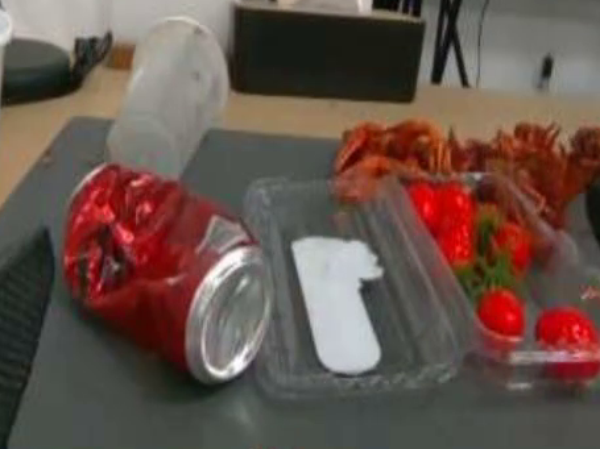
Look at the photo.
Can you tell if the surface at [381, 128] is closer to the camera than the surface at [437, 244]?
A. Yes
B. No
B. No
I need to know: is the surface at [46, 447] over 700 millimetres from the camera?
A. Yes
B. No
B. No
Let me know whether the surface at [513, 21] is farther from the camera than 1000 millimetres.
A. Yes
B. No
A. Yes
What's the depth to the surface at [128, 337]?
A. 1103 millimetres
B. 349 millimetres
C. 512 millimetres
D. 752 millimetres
B. 349 millimetres
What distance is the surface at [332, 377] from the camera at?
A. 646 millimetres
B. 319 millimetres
B. 319 millimetres
